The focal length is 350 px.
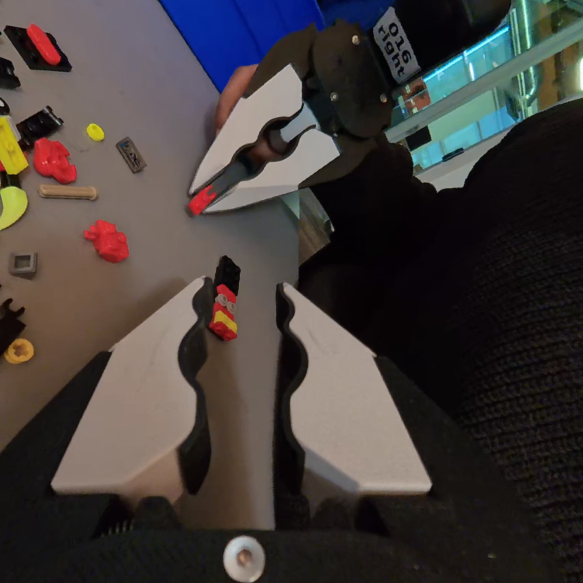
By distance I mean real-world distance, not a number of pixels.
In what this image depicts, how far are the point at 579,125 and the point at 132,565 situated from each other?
14.39 inches

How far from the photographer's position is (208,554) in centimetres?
4.6

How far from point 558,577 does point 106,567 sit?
0.219ft

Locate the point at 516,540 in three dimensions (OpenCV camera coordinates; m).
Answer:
(0.035, 0.040, 0.058)

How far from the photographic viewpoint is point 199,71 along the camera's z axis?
31.4 cm

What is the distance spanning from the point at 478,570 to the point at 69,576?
2.33 inches

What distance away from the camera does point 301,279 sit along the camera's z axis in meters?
0.373

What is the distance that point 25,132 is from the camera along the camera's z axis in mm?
131

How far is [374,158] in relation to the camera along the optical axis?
37.5 cm

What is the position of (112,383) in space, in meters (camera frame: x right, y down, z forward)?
(-0.044, 0.023, 0.078)

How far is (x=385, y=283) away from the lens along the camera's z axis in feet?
1.158

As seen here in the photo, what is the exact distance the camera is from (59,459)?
0.060 metres

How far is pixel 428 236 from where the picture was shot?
36.8 cm

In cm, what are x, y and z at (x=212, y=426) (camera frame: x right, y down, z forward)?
(-4.1, 6.9, 16.8)

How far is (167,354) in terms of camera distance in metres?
0.090
